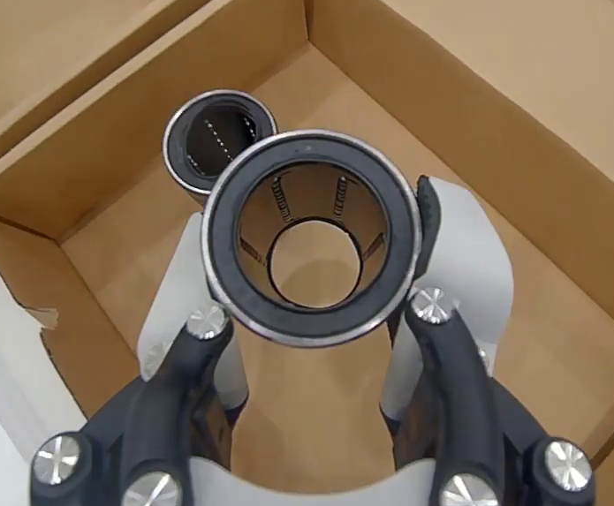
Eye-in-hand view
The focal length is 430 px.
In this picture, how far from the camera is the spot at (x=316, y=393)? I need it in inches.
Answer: Approx. 8.8 inches
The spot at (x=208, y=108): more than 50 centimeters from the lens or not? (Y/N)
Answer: N
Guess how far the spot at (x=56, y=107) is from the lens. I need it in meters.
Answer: Approx. 0.211 meters
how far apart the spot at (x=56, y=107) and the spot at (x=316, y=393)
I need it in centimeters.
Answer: Approx. 19.6 centimeters
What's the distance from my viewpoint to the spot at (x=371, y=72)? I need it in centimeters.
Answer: Approx. 24.1 centimeters
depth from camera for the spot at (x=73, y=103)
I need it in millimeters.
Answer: Approx. 202 millimeters
